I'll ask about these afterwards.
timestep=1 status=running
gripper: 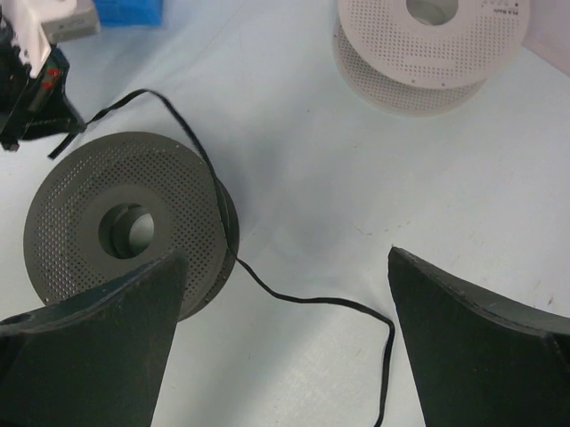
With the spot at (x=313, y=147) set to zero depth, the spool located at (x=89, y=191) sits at -0.071 m.
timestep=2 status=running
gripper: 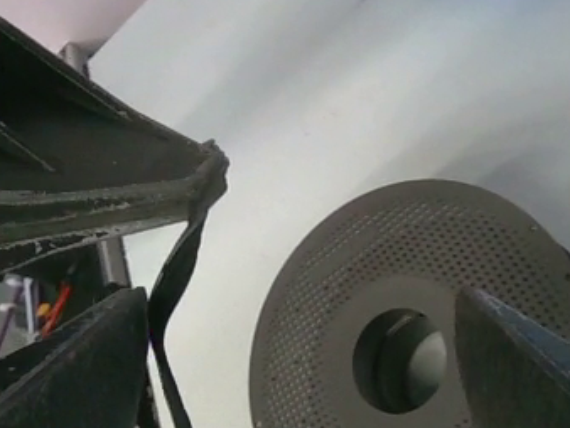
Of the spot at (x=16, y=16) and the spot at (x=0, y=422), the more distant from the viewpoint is the spot at (x=16, y=16).
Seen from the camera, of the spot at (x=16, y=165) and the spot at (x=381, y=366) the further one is the spot at (x=381, y=366).
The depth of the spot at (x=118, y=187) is 0.154 m.
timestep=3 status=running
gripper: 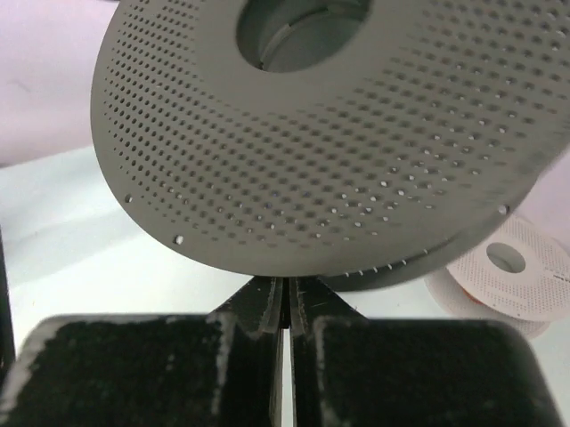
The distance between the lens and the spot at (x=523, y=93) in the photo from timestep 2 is 0.417 m.
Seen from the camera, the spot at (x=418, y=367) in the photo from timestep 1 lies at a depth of 0.115 m.
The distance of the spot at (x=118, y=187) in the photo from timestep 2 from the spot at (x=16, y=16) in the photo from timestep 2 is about 0.737 m.
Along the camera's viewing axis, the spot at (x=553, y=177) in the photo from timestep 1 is 0.396 m out.
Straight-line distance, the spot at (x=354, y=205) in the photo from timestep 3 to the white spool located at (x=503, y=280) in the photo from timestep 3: 0.469 m.
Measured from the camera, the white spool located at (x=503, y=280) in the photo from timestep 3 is 0.475 m away.
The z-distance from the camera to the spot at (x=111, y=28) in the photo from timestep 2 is 0.838 m.
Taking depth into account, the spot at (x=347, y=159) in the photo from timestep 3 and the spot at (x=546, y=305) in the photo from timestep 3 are 0.487 m apart.
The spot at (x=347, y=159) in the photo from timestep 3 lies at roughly 0.110 m from the camera.
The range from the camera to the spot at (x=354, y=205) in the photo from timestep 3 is 0.107 m.
